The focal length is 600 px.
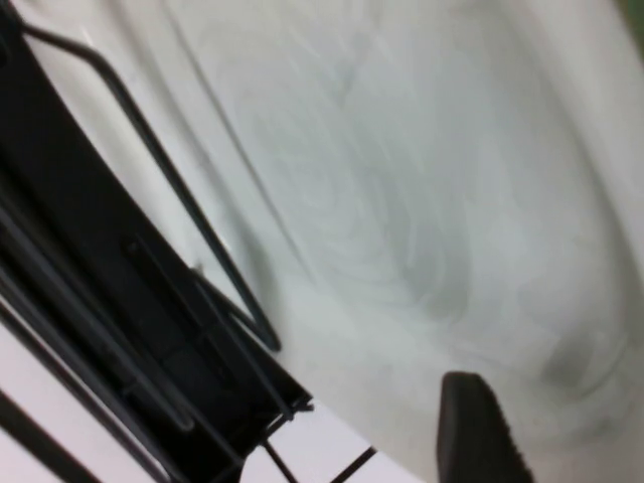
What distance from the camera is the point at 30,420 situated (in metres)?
0.256

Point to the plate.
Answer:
[403,201]

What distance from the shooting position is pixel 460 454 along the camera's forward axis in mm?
84

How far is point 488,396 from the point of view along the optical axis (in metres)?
0.102

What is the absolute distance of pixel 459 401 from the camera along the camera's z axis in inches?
3.93

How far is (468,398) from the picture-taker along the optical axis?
10.1cm

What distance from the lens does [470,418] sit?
9.4 cm
